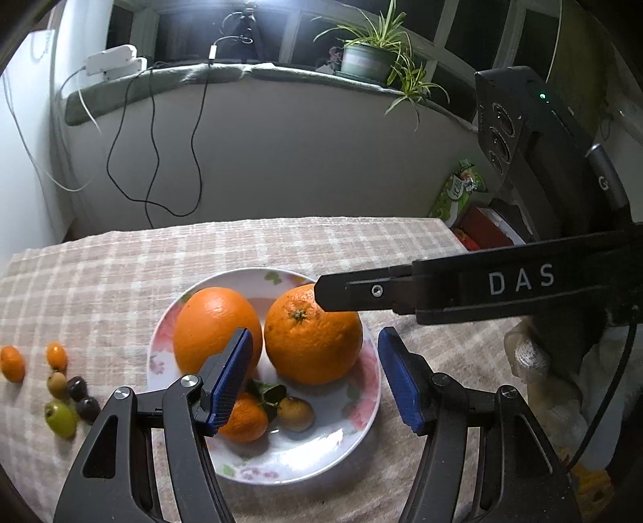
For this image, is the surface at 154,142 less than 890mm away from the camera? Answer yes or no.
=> Yes.
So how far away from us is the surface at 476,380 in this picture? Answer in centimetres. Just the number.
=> 21.4
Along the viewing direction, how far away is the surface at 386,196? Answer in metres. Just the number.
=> 0.759
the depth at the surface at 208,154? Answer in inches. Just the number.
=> 18.6
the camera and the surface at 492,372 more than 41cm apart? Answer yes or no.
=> No.
